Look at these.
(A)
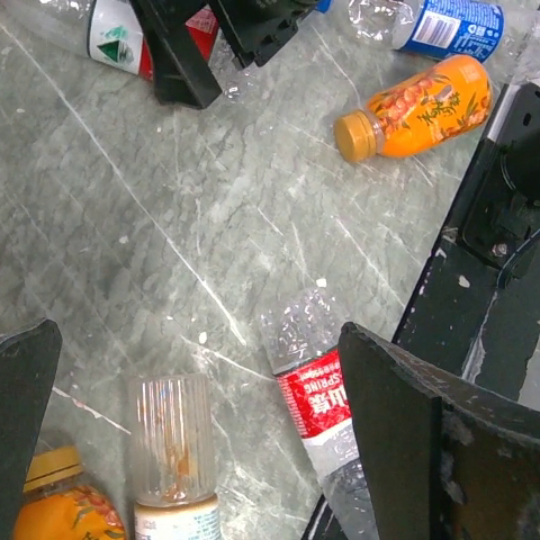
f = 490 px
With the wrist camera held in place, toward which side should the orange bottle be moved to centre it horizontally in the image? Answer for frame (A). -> Left
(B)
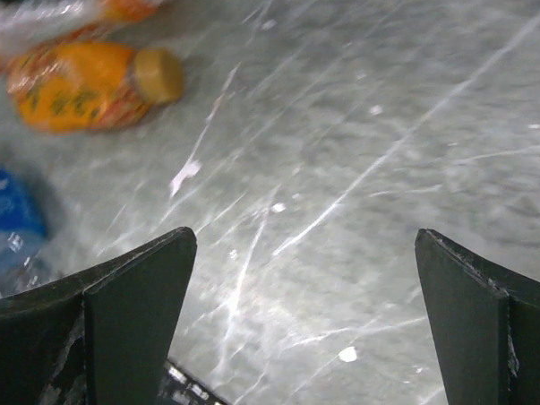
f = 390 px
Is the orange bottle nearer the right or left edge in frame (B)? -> Left
